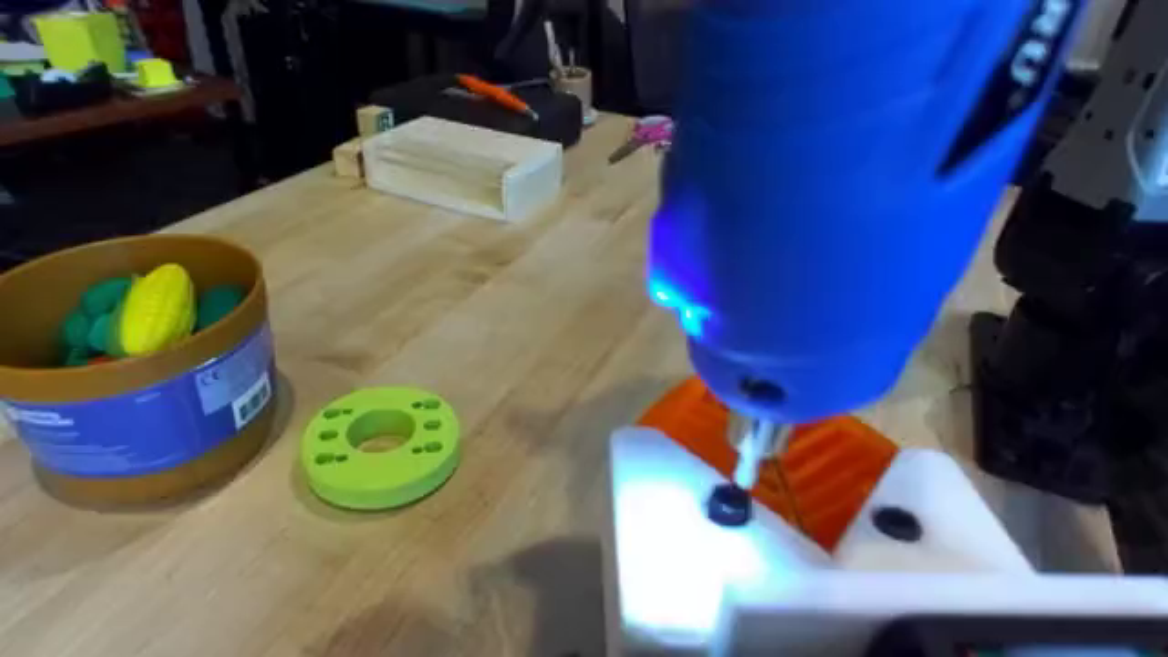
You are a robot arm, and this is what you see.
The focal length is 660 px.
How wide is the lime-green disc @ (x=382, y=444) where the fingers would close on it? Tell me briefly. 3.3 inches or so.
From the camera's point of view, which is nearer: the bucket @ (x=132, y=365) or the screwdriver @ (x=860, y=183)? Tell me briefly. The screwdriver is closest.
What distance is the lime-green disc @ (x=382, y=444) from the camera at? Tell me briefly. Approximately 15.6 inches.
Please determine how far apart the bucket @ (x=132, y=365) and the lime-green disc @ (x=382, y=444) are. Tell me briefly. It's about 5.4 inches.
